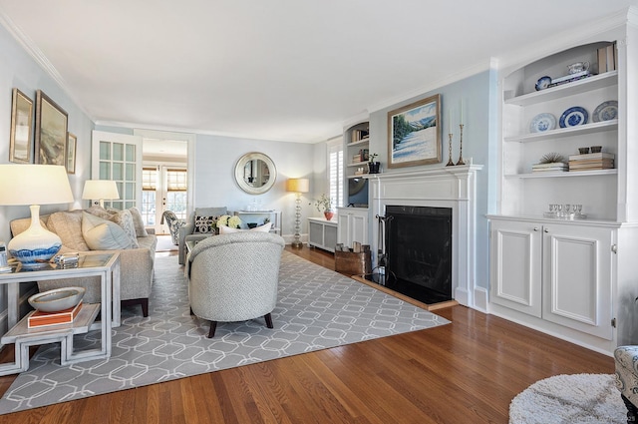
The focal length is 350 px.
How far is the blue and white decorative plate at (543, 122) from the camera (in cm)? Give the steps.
Endpoints: (529, 123), (557, 123)
Physical size ~ 25.0 cm
Size in the image = 557 - 529 = 28 px
Depth = focal length * physical size / size in the image = 350 * 25.0 / 28 = 312.5 cm
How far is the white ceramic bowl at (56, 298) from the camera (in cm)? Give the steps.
Endpoints: (28, 302), (84, 292)
Physical size ~ 38.9 cm
Size in the image = sqrt((84 - 28)**2 + (302 - 292)**2) = 57 px
Depth = focal length * physical size / size in the image = 350 * 38.9 / 57 = 238.9 cm
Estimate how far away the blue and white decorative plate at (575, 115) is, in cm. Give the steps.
Endpoints: (558, 120), (589, 115)
Physical size ~ 26.6 cm
Size in the image = sqrt((589 - 558)**2 + (120 - 115)**2) = 31 px
Depth = focal length * physical size / size in the image = 350 * 26.6 / 31 = 300.3 cm
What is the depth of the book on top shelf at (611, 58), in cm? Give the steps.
Endpoints: (611, 43), (612, 70)
Physical size ~ 20.9 cm
Size in the image = sqrt((612 - 611)**2 + (70 - 43)**2) = 27 px
Depth = focal length * physical size / size in the image = 350 * 20.9 / 27 = 270.9 cm
